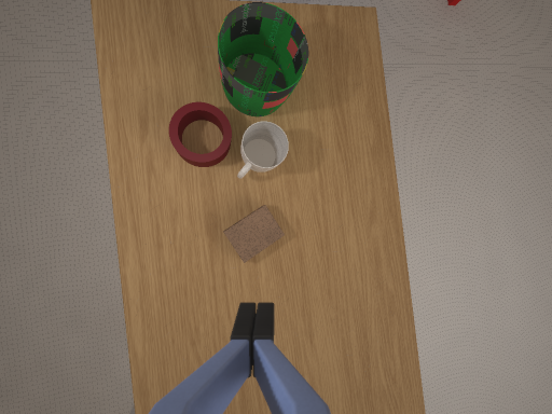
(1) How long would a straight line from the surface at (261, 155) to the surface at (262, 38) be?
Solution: 0.212 m
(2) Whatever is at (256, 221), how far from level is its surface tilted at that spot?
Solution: 0°
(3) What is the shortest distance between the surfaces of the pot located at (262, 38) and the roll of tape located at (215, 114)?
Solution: 0.031 m
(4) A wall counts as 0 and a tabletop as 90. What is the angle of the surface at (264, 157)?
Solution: 90°
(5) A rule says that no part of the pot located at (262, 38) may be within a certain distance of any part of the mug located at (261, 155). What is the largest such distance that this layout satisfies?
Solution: 0.030 m
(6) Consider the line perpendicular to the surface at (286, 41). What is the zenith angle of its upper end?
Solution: 88°
